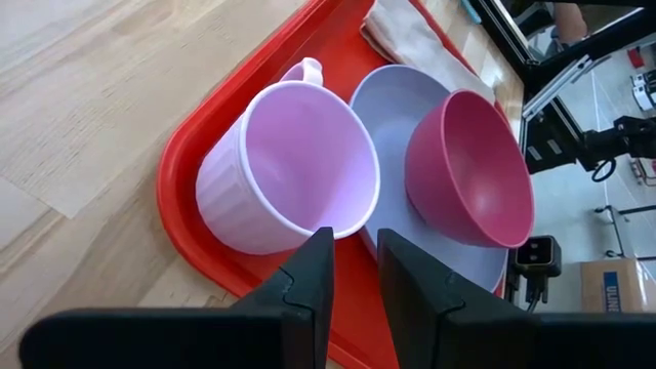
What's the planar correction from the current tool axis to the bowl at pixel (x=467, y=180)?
Right: 5.6 in, down: 2.5 in
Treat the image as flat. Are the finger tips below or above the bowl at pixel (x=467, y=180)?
Below
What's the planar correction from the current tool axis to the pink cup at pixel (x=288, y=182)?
Left: 1.6 in, down: 1.1 in
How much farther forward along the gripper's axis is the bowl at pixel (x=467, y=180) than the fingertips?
9.9 in
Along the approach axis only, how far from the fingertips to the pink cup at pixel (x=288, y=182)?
5.5 in
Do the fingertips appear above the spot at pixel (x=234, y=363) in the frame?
Yes
